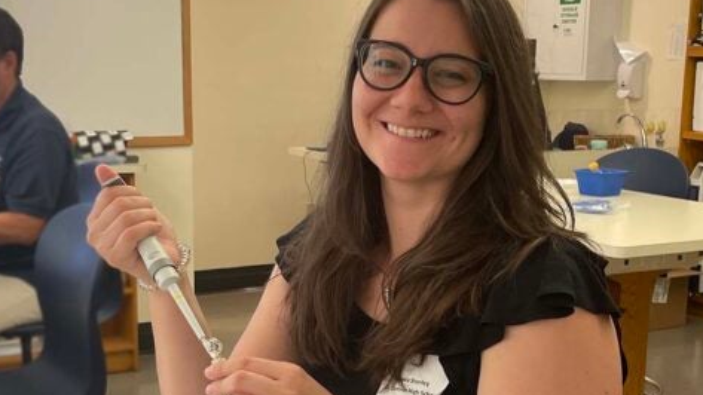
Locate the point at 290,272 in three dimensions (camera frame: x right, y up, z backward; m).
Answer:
(-0.09, -0.11, -1.32)

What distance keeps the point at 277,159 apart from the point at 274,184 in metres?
0.14

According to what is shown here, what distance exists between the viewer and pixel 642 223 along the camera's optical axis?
2852mm

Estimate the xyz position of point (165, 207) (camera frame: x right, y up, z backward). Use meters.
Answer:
(-0.72, -0.04, -3.63)

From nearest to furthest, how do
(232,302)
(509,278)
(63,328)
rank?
1. (509,278)
2. (63,328)
3. (232,302)

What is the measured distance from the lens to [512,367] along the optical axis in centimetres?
100

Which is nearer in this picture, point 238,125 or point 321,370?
point 321,370

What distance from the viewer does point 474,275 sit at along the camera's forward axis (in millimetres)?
1090

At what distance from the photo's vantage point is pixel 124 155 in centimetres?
337

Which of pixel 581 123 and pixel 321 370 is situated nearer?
pixel 321 370

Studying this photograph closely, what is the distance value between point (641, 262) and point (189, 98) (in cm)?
173

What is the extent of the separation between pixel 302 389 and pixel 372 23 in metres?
0.49

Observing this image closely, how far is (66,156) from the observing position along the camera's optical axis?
8.12 ft

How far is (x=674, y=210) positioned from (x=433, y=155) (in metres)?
2.23

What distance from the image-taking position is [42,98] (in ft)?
9.54

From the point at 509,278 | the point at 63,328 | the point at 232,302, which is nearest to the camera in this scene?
the point at 509,278

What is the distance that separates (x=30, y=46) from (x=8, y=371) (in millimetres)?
1307

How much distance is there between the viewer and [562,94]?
575cm

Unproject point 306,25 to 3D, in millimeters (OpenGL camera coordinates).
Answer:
(-240, 921, -5075)

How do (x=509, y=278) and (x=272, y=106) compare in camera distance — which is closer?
(x=509, y=278)

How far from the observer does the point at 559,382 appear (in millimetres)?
976

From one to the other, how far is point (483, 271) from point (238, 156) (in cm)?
400

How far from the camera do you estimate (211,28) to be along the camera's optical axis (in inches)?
190
